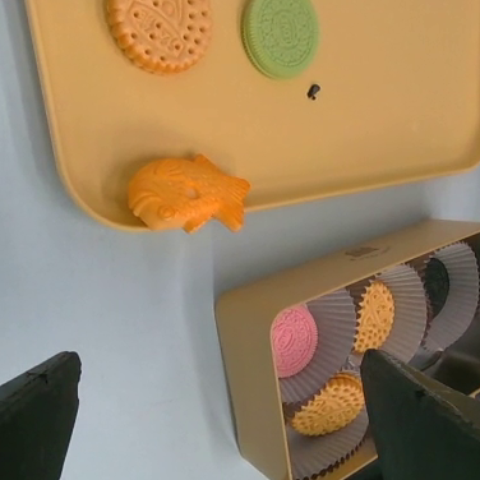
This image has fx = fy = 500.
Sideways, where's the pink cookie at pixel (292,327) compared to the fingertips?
4.0 cm to the right
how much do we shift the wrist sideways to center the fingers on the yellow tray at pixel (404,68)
11.4 cm to the right
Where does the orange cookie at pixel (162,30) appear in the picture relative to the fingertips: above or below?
above
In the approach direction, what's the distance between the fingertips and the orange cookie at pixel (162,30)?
14.7 cm
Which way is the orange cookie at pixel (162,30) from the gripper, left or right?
left
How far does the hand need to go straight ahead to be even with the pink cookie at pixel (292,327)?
8.6 cm
